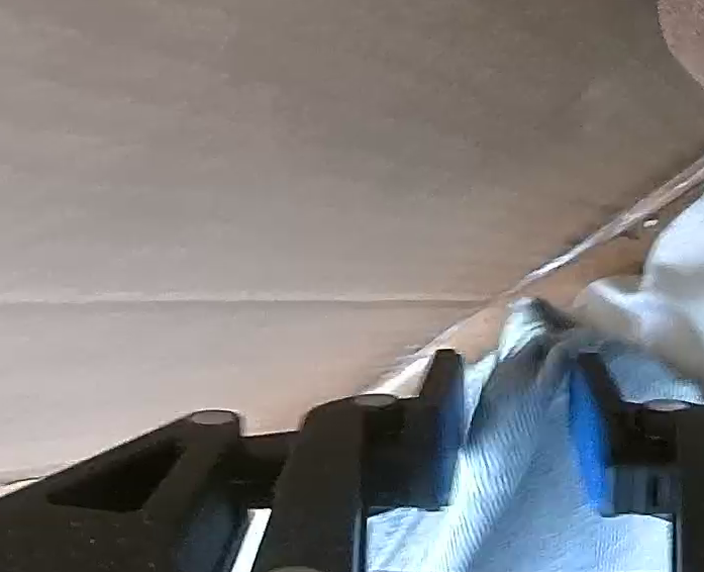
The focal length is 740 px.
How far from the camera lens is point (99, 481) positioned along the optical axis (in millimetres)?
85

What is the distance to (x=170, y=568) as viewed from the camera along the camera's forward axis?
2.47 inches

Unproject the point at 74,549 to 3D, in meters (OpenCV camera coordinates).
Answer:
(-0.027, 0.025, 0.065)

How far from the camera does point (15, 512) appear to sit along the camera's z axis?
0.229 feet

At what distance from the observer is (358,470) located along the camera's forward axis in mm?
83

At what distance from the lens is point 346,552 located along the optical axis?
66 millimetres

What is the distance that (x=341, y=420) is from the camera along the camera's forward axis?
10.1 cm

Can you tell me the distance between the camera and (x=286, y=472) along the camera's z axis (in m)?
0.082

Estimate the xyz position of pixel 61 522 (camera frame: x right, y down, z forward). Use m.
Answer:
(-0.030, 0.024, 0.069)

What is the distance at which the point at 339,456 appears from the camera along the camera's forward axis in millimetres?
90

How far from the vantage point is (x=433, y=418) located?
0.109m
